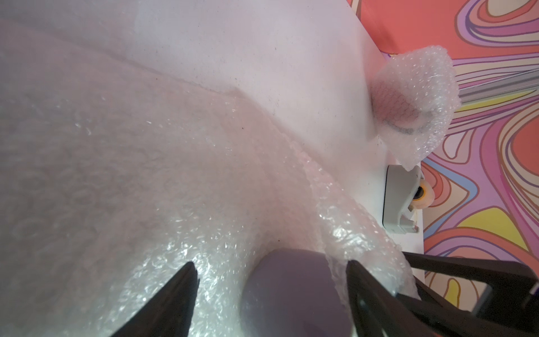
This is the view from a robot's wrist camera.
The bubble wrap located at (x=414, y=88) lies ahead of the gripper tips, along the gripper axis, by 22.4 cm.
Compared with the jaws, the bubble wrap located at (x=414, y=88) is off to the right.
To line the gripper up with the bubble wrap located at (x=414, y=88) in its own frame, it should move 20.7 cm to the right and 5.9 cm up.
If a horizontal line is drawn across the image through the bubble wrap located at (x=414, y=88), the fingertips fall below it.
